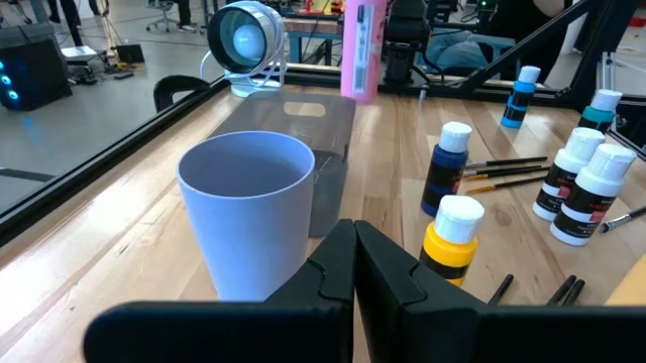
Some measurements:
**Question:** If the gripper moves left in the camera's view, relative to the yellow-orange bottle at <449, 246> is it heading away from it or toward it?
**Answer:** away from it

**Question:** Does the left side of the frame lie nearer to the yellow-orange bottle at <449, 246> than the right side does?
**Answer:** no

**Question:** A list sorted from nearest to farthest from the camera puts the yellow-orange bottle at <449, 246> before the pink bottle at <357, 82>. Is that order wrong or correct?
**Answer:** correct

